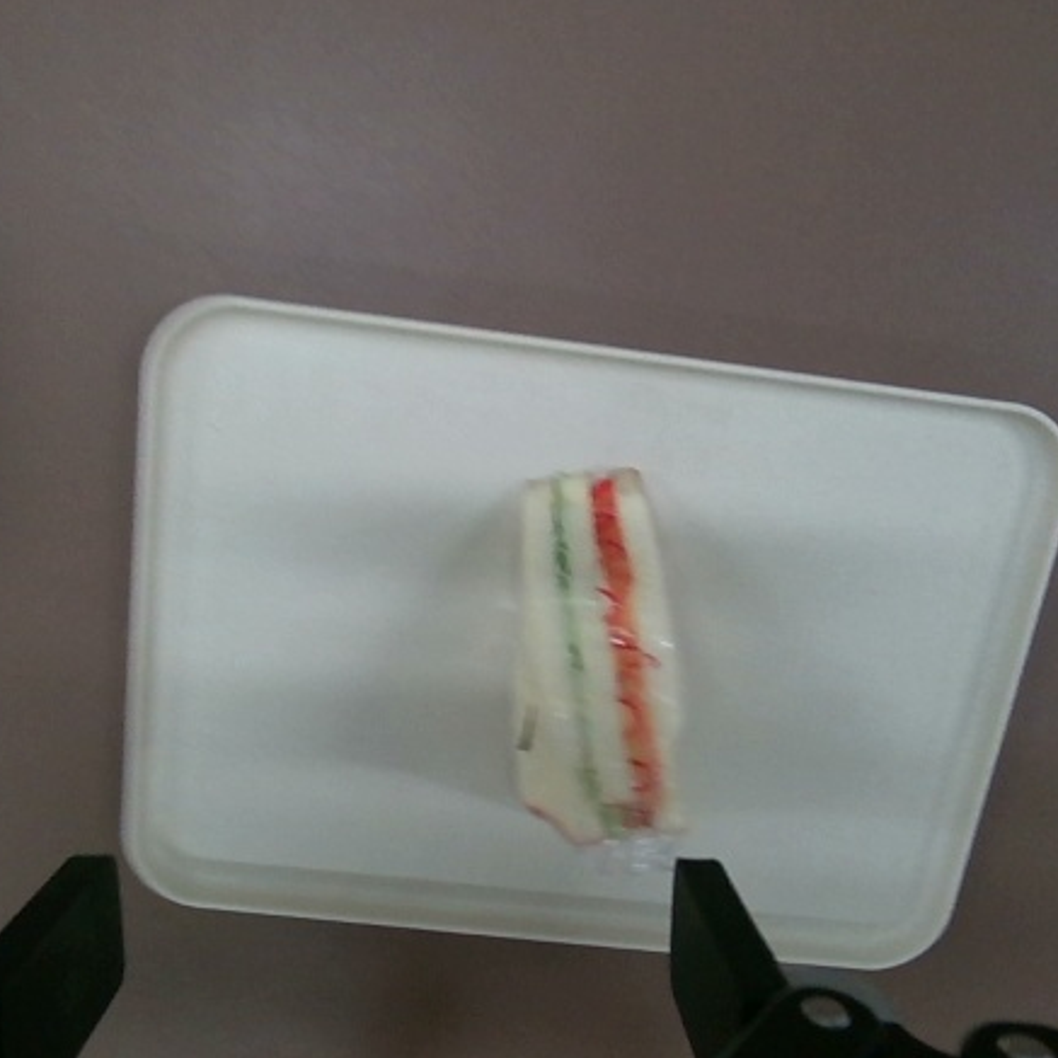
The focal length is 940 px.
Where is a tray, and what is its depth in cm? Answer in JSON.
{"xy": [323, 606], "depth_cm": 39.9}
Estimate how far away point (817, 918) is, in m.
0.443
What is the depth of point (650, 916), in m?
0.440
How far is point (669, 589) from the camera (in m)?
0.401
